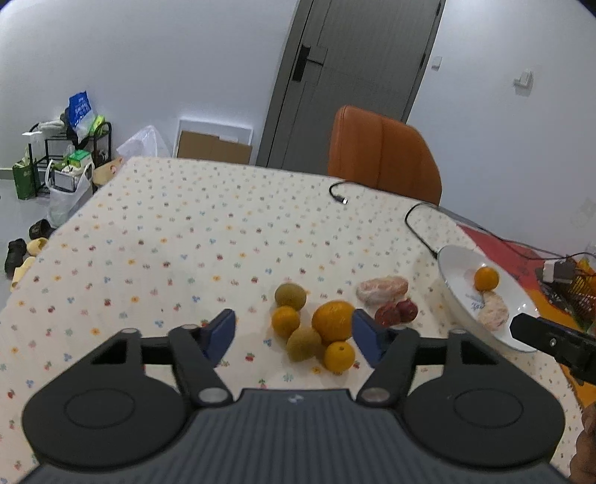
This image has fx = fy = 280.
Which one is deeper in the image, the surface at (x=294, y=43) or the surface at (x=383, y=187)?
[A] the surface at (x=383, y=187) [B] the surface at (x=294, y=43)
B
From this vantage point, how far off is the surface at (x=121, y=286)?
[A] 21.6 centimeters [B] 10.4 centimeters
A
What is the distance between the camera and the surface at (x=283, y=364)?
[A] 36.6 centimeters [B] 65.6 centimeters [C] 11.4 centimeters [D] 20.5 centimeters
D
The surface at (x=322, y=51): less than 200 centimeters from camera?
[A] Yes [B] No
A
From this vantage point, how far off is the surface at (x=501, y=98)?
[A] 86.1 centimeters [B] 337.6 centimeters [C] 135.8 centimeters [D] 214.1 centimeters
A
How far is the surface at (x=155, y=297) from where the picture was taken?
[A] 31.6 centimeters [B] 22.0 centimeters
B
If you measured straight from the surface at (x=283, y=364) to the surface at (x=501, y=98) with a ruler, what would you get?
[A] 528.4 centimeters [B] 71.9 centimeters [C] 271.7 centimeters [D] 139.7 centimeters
D
